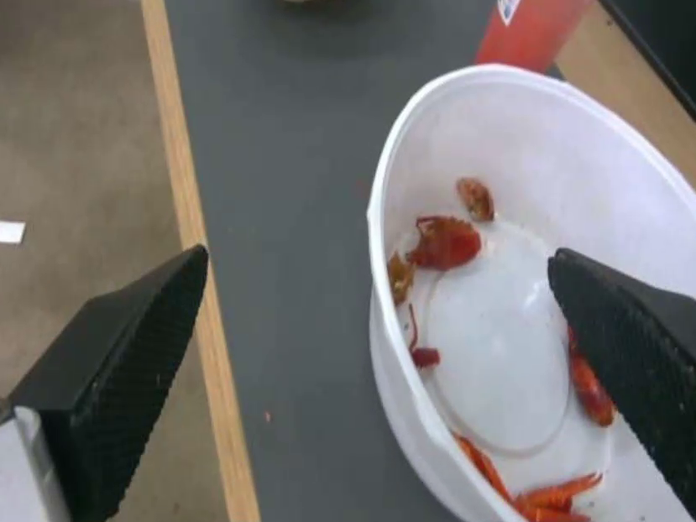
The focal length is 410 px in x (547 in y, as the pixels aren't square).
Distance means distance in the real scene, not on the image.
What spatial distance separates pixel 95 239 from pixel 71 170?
7.45 inches

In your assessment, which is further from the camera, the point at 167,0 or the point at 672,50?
the point at 672,50

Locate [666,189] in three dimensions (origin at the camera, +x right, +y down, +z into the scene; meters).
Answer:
(0.215, -0.036, 0.274)

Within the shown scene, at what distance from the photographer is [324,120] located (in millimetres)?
345

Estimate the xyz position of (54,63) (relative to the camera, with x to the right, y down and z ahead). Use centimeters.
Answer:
(-92.3, -46.7, 125.6)

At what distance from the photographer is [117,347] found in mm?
78

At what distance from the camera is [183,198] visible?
0.290 metres

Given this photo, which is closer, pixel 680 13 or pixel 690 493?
pixel 690 493

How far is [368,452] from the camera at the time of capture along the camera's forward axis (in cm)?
25.0

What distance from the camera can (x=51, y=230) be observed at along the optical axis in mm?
1061

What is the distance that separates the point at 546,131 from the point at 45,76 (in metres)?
1.470

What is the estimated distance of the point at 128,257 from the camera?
109.3 cm

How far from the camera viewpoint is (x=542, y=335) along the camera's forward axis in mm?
308

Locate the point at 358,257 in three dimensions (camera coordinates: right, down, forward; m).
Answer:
(0.008, -0.002, 0.301)

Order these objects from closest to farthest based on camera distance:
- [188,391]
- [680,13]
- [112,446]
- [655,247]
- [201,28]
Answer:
1. [112,446]
2. [655,247]
3. [201,28]
4. [680,13]
5. [188,391]

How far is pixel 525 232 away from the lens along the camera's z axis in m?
0.334

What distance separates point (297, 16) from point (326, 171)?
0.142m

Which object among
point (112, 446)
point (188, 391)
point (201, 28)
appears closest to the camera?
point (112, 446)

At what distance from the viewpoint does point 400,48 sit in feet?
1.334

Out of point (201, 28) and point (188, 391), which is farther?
point (188, 391)

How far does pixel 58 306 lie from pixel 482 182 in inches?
42.41

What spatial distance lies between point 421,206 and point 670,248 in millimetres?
170

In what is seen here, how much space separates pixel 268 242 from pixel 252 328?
0.050 metres
